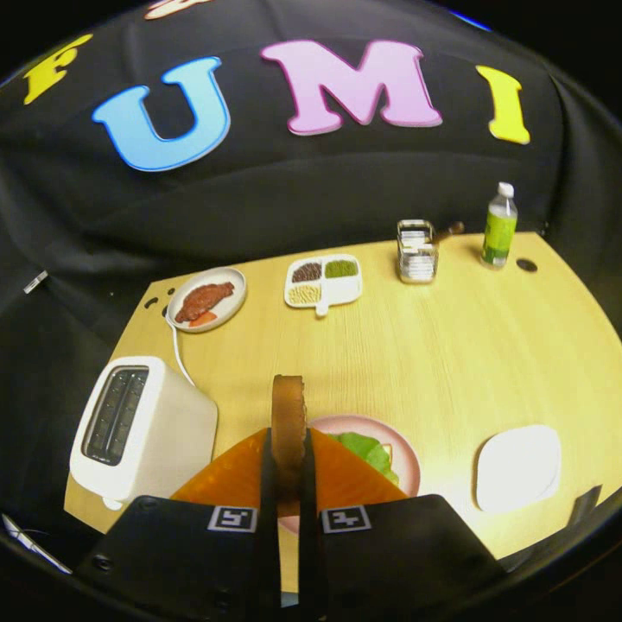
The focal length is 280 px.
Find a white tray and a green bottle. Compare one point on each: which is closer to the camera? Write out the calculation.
White tray: pixel (342, 288), depth ≈ 53.5 cm
Green bottle: pixel (504, 208), depth ≈ 38.6 cm
Compare the depths: 38.6 < 53.5
Answer: green bottle
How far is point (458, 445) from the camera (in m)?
0.297
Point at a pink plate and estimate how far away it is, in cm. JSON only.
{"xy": [334, 424], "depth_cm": 34.7}
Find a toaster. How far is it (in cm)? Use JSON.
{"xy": [142, 446], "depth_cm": 22.7}
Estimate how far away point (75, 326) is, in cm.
74.4
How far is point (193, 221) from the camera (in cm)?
62.7
